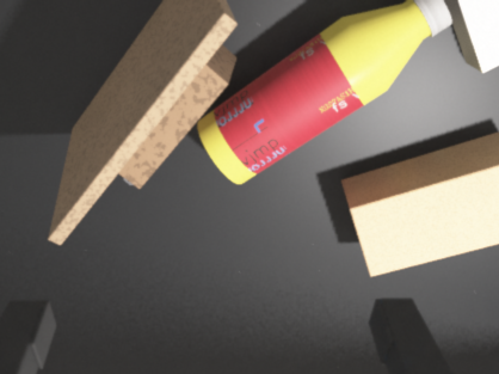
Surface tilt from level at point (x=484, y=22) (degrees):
0
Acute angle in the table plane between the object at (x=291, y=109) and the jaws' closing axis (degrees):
38
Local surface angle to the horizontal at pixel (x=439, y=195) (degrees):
0
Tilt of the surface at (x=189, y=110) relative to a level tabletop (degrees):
0
